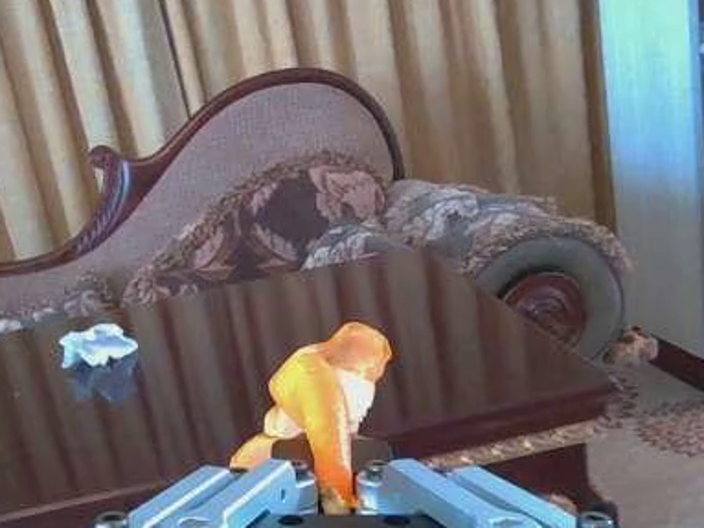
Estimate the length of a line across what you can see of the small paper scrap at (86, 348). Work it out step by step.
Real size: about 6.1 cm
Opposite edges: (62, 356), (125, 336)
Size in the image = sqrt((125 - 62)^2 + (356 - 336)^2) = 66 px
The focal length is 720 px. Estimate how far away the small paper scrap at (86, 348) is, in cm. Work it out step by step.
Distance = focal length * real size / size in the image = 720 * 6.1 / 66 = 66.5 cm
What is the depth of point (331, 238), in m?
1.470
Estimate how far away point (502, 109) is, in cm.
254.6
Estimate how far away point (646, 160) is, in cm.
207.4
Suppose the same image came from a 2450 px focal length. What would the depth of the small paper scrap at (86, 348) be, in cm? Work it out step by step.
Distance = focal length * real size / size in the image = 2450 * 6.1 / 66 = 226.4 cm
